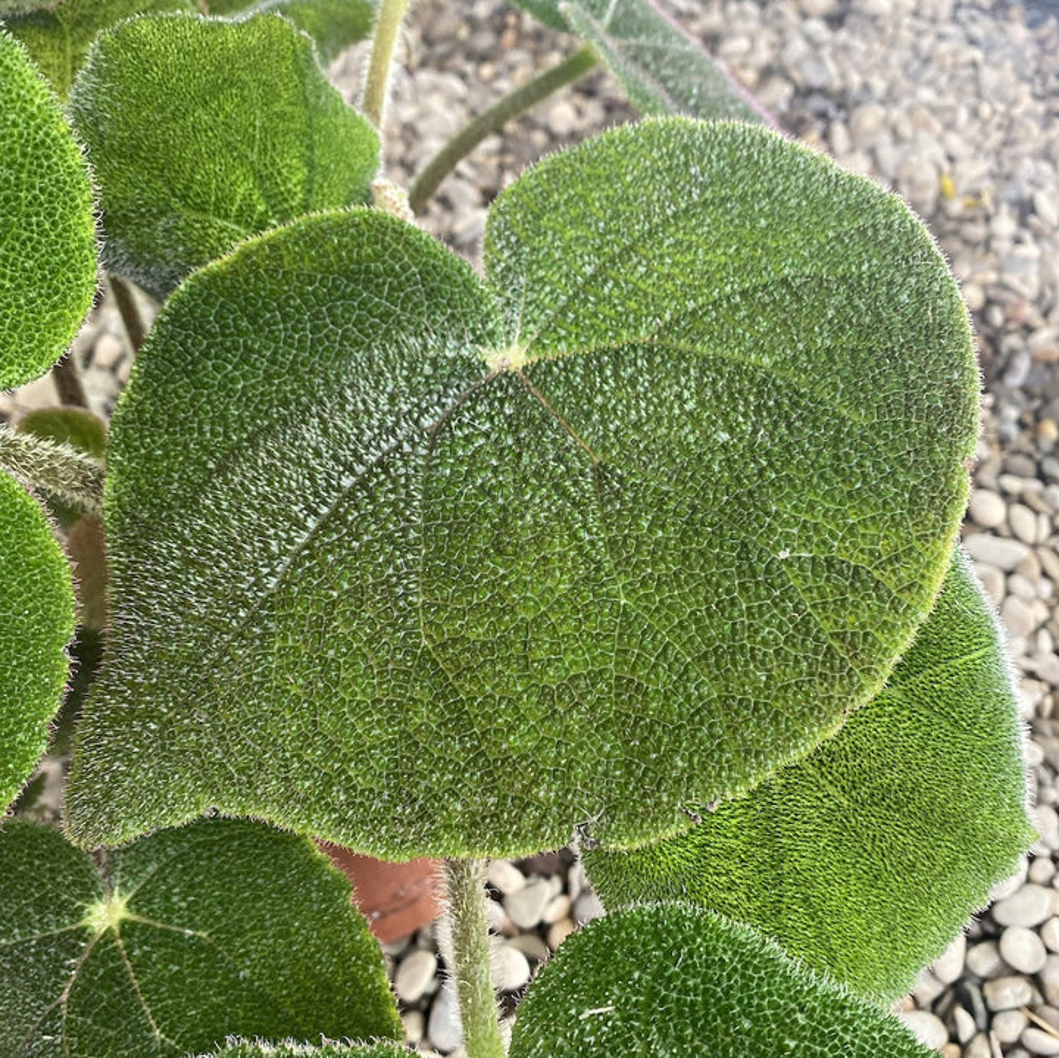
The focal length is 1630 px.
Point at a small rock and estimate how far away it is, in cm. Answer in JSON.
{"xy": [996, 551], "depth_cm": 51.0}
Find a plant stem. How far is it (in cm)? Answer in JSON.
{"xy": [497, 121], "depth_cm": 48.3}
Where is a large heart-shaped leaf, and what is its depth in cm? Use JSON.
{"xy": [527, 502], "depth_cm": 32.6}
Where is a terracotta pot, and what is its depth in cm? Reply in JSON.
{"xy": [390, 890], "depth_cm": 42.3}
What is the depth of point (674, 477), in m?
0.325
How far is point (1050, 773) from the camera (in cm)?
47.6
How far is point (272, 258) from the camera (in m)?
0.336
